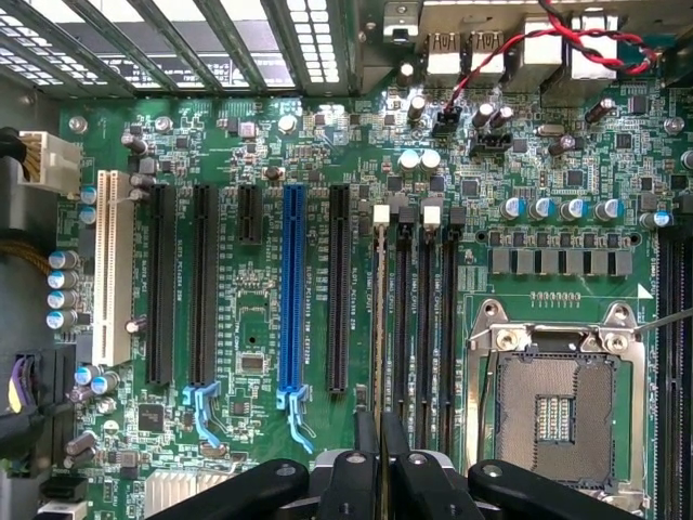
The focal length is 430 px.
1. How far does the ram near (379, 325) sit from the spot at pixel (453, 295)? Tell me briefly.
Roughly 3.5 cm.
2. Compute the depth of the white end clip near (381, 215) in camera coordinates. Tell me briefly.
About 17.5 cm from the camera.
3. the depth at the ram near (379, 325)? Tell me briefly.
Maybe 18.8 cm.
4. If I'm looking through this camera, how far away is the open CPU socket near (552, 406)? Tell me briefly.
18.7 cm or so.
